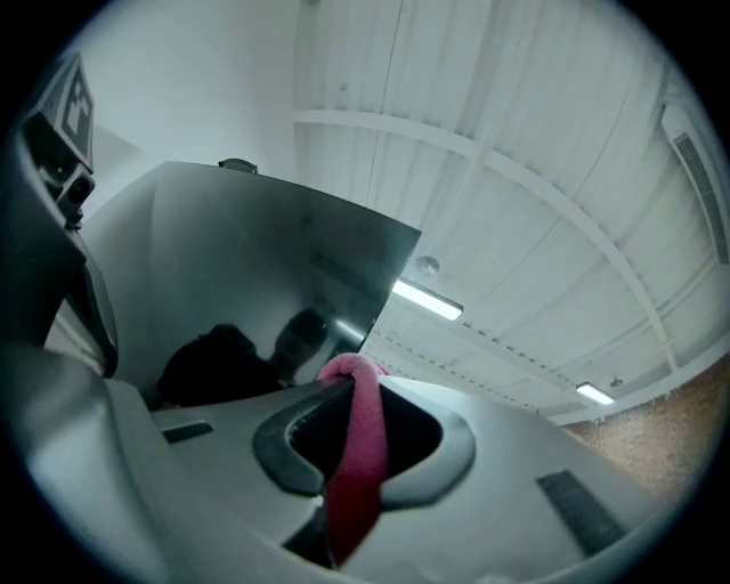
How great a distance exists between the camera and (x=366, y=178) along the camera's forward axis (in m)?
1.354

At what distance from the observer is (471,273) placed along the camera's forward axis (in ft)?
4.865

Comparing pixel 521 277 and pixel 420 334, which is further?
pixel 420 334

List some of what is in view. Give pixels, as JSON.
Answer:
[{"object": "TV screen", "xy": [252, 264]}, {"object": "cloth", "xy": [356, 445]}]

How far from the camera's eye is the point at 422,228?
1.440 m

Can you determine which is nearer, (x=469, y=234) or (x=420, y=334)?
(x=469, y=234)

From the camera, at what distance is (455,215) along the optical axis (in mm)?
1205

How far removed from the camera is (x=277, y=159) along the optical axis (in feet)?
3.785

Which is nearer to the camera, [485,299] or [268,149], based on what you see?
[268,149]

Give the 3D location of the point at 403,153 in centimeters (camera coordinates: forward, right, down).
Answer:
(107.1, 28.3, -101.5)

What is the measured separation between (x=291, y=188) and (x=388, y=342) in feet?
10.993

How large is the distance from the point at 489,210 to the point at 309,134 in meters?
1.683

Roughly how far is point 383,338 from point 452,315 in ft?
6.685

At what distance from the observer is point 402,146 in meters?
1.037

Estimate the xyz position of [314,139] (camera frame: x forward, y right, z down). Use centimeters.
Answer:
(126.4, -47.1, -139.1)

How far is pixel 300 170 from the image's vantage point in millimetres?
1438

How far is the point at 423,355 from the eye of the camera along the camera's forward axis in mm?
3057

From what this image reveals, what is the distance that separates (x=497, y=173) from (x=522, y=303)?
4.115ft
